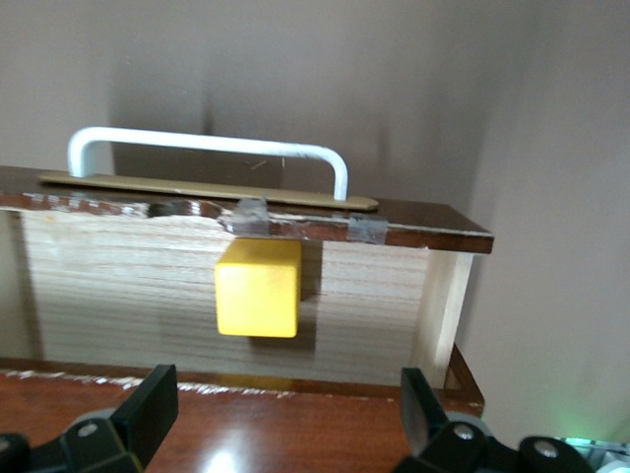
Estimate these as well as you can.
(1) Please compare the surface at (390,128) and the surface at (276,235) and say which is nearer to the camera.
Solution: the surface at (276,235)
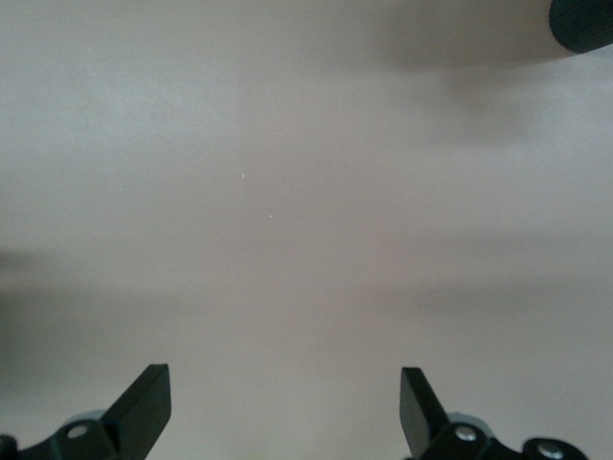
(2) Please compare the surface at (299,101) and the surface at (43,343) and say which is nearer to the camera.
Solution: the surface at (299,101)
